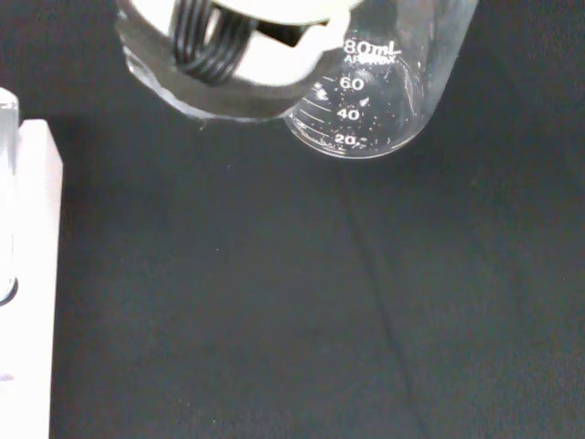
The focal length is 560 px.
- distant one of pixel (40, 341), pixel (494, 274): Pixel (494, 274)
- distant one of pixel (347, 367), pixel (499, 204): Pixel (499, 204)
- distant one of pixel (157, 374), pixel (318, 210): Pixel (318, 210)
